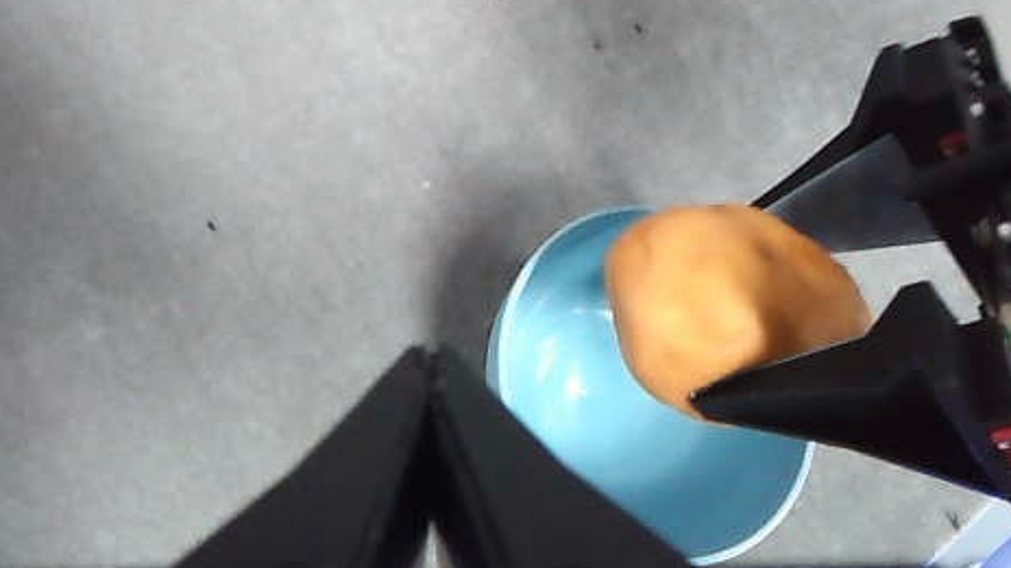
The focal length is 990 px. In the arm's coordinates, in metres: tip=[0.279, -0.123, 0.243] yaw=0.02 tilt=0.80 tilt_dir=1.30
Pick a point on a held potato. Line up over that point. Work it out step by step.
Held potato: at (728, 297)
Spot straight below the gripper: (239, 533)
Offset right in the image ≈ 0.113 m
Offset up in the image ≈ 0.053 m
Image right, in the arm's axes = (cos(yaw), sin(yaw)) = (cos(0.02), sin(0.02)) = (1.000, 0.020)
Image up, in the arm's axes = (-sin(yaw), cos(yaw)) = (-0.020, 1.000)
Move = offset right × image right + offset up × image up = 0.113 × (1.000, 0.020) + 0.053 × (-0.020, 1.000) = (0.112, 0.055) m
Goal = tip + move = (0.279, -0.123) + (0.112, 0.055) = (0.391, -0.068) m
Length of the move = √(0.112² + 0.055²) = 0.125 m
Already lined up (within 0.02 m)? 0.125 ≥ 0.02, so no
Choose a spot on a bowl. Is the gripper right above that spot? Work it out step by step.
Bowl: at (587, 399)
Spot straight below the gripper: (239, 533)
Offset right in the image ≈ 0.128 m
Offset up in the image ≈ 0.048 m
Image right, in the arm's axes = (cos(yaw), sin(yaw)) = (cos(0.02), sin(0.02)) = (1.000, 0.020)
Image up, in the arm's axes = (-sin(yaw), cos(yaw)) = (-0.020, 1.000)
Move = offset right × image right + offset up × image up = 0.128 × (1.000, 0.020) + 0.048 × (-0.020, 1.000) = (0.127, 0.051) m
Goal = tip + move = (0.279, -0.123) + (0.127, 0.051) = (0.406, -0.072) m
Length of the move = √(0.127² + 0.051²) = 0.137 m
Lined up (within 0.02 m)? 0.137 ≥ 0.02, so no
